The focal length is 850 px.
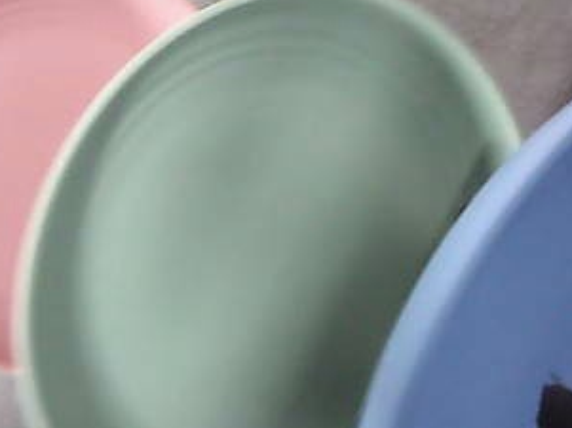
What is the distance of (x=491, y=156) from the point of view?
320 mm

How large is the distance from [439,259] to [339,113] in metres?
0.152

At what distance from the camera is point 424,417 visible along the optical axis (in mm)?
160

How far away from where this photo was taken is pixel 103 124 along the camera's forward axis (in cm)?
24.8

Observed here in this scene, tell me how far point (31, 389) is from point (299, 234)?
108mm

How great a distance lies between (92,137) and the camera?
0.246m

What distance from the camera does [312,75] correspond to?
28.9 centimetres

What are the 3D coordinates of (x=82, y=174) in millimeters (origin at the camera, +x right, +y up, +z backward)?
(-60, 12, -251)

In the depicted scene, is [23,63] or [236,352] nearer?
[236,352]

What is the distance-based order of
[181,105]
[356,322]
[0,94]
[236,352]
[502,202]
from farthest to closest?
[0,94] > [356,322] > [236,352] > [181,105] > [502,202]

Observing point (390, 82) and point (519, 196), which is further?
point (390, 82)

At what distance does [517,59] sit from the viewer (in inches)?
15.87

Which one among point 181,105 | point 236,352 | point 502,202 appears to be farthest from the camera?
point 236,352

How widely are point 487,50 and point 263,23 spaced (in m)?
0.182

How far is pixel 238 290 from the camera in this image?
0.295 m

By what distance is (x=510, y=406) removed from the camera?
0.186 meters

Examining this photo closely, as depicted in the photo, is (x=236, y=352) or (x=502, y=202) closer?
(x=502, y=202)

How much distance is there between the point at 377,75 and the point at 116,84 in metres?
0.099

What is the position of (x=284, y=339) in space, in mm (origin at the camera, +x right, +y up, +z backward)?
(-1, -45, -307)

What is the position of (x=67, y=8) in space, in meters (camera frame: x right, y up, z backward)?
(-0.103, 0.097, -0.400)

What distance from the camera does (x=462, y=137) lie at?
31.9 centimetres

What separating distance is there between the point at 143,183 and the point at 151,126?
0.060 feet

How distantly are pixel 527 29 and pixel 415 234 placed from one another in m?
0.138
